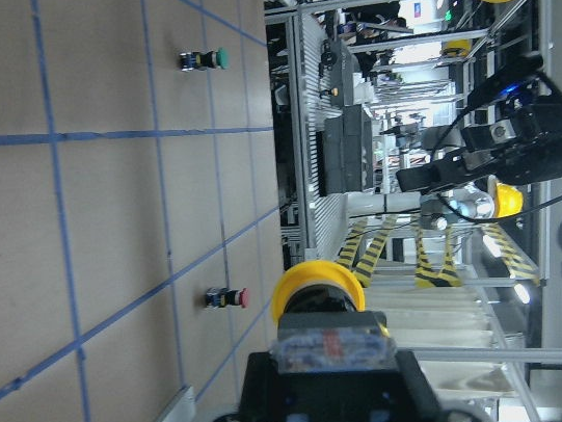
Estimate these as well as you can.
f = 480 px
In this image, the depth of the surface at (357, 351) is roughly 14.0 cm.
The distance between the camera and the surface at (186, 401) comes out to 80.2 cm.
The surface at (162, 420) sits 72.8 cm from the camera.
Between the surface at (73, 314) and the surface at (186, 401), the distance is 32.4 cm.
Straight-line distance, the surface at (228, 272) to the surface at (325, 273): 84.3 cm.
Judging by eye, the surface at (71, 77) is 57.1 cm from the camera.
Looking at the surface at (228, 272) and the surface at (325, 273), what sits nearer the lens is the surface at (325, 273).
